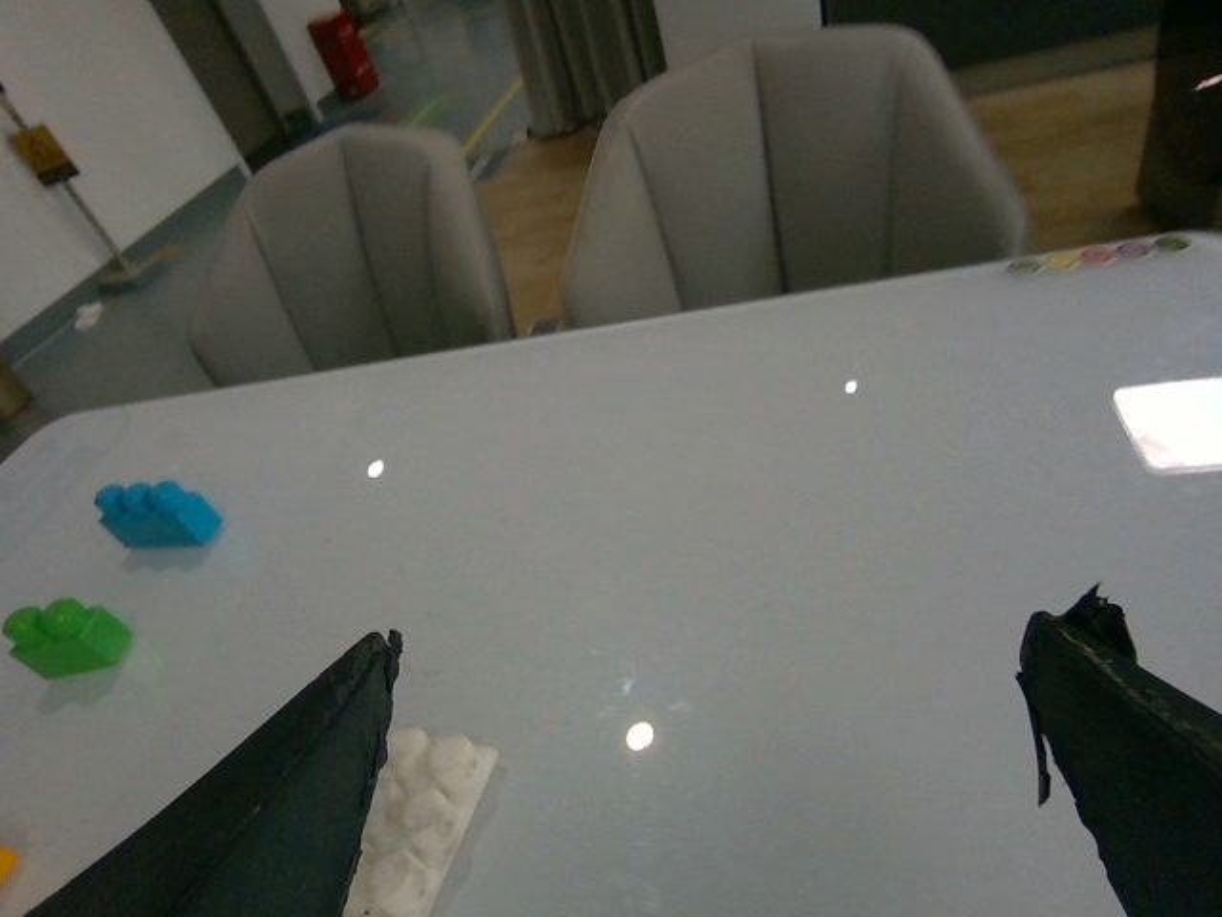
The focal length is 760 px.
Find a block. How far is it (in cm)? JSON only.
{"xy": [142, 514], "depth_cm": 66.5}
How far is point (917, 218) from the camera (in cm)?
80.8
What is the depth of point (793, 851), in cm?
36.4
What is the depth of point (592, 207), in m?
0.848
